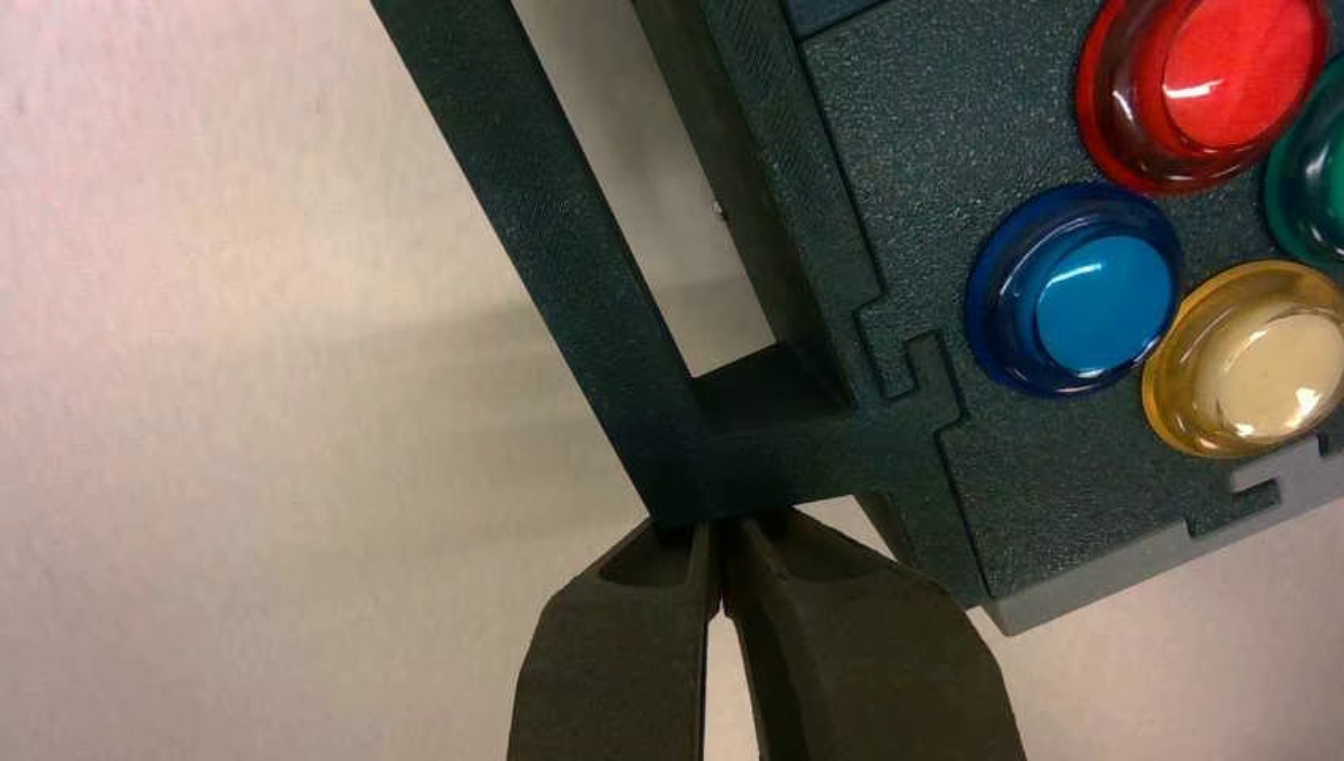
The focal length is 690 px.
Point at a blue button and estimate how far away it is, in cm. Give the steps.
Location: (1075, 276)
Edges: (969, 290), (1178, 290)
Span in pixels = 1178 - 969 = 209 px
Real span: about 3.0 cm
Depth = focal length * real span / span in pixels = 690 * 3.0 / 209 = 9.9 cm
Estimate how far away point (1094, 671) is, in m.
0.247
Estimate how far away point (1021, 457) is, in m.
0.114
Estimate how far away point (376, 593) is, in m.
0.212
